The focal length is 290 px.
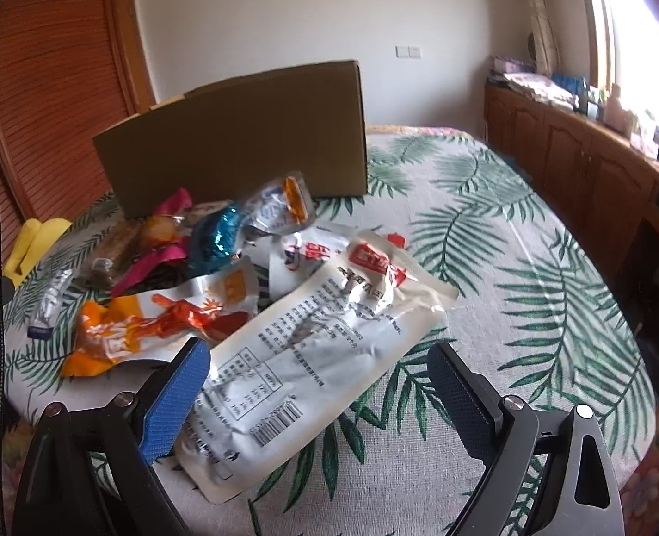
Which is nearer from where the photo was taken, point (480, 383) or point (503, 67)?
point (480, 383)

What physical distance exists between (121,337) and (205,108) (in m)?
0.195

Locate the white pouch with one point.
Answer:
(322, 362)

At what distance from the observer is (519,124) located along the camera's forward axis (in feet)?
4.185

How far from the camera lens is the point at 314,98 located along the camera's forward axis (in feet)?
0.650

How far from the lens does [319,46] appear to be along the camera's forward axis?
4.897ft

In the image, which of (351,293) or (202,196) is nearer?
(351,293)

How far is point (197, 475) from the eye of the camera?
9.4 centimetres

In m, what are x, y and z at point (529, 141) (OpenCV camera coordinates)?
(1.156, -0.709, 1.220)

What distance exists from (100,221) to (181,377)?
387 millimetres

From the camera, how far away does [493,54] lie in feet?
4.491

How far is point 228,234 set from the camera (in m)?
0.178

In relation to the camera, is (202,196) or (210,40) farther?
(210,40)

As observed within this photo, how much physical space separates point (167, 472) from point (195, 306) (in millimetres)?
99

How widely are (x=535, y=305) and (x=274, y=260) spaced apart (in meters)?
0.170

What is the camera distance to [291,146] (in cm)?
23.0

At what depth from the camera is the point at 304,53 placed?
1530 mm

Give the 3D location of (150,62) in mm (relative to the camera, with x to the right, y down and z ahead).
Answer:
(-1379, -1601, 1452)
